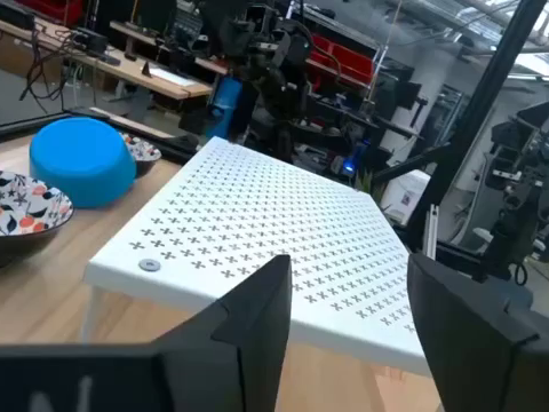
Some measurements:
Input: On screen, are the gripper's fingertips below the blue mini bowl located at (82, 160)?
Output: yes
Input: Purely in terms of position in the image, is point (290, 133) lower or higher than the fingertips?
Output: higher
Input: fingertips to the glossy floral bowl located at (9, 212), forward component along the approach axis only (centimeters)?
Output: 22.3
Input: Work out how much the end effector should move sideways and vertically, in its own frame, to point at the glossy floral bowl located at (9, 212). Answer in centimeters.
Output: 30.0 to the left; 6.4 down
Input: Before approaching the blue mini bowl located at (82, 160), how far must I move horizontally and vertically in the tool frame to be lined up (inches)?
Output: 11.4 to the left; 1.5 down
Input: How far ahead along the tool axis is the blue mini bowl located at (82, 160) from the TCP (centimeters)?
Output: 32.8
